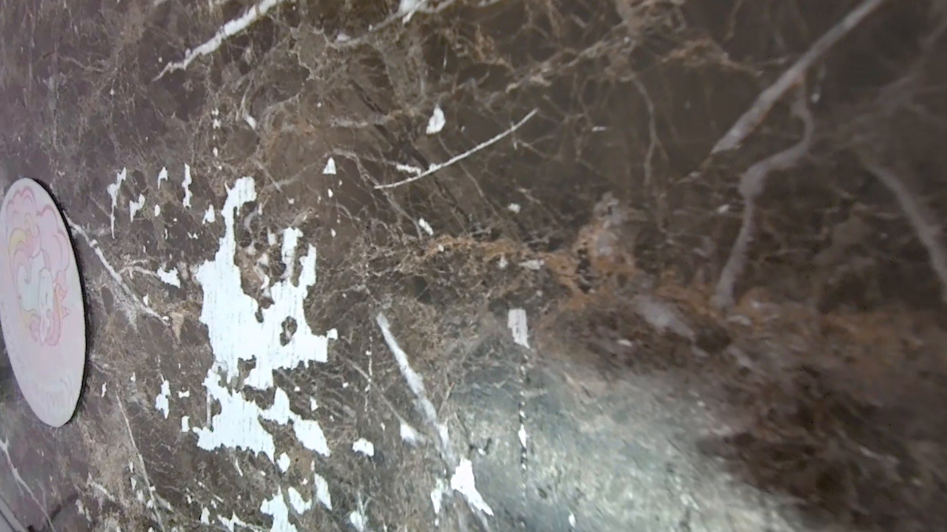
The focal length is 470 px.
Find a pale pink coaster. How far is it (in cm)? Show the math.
Position in the image: (42, 321)
Opposite edges: (19, 180), (61, 424)
Apparent size = sqrt((61 - 19)**2 + (424 - 180)**2) = 248 px
Real size ~ 17.6 cm
Distance from the camera = focal length * real size / apparent size = 470 * 17.6 / 248 = 33.4 cm
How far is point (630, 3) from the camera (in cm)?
12.1
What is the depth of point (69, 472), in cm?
36.0
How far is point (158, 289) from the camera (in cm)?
26.3
